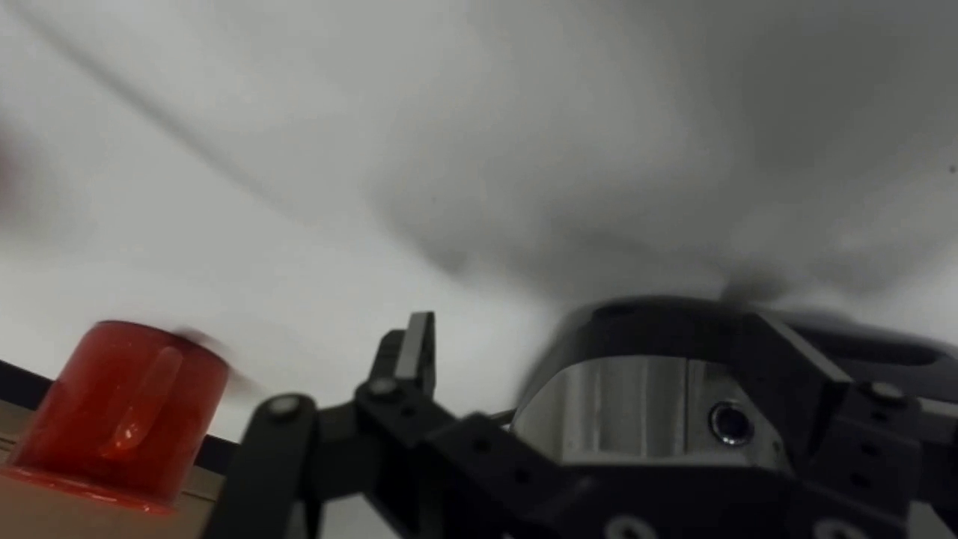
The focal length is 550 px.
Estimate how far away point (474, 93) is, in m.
0.122
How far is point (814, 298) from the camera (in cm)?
16.4
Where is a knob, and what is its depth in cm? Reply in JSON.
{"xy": [729, 423], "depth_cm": 15.1}
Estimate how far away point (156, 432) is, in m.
0.273
